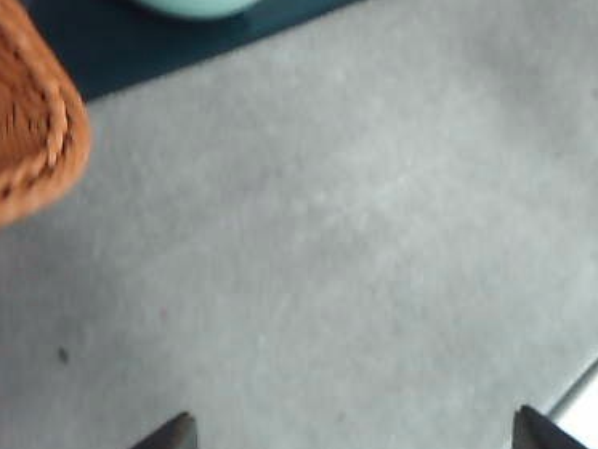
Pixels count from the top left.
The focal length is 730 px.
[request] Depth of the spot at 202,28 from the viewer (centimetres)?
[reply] The depth is 39.1 centimetres.
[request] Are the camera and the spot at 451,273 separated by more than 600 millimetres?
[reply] no
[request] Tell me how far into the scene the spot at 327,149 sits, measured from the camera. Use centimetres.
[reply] About 39.3 centimetres from the camera.
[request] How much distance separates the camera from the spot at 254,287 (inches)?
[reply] The spot at 254,287 sits about 13.4 inches away.
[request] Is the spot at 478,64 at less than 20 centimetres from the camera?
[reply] no
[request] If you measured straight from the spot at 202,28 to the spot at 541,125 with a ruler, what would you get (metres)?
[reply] 0.224 metres
